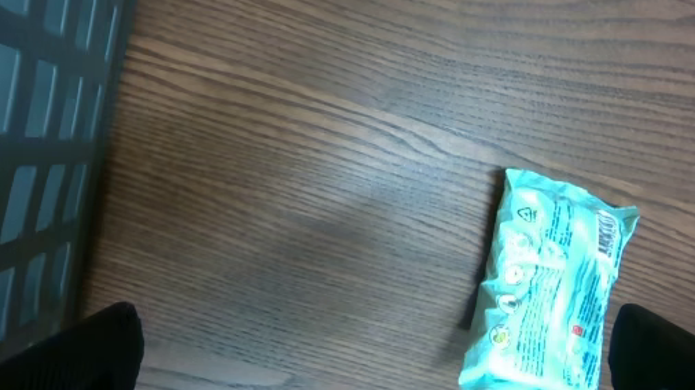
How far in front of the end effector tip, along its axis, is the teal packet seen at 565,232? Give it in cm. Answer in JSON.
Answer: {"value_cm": 13.9}
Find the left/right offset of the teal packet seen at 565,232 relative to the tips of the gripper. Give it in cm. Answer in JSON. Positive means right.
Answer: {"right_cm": 11.0}
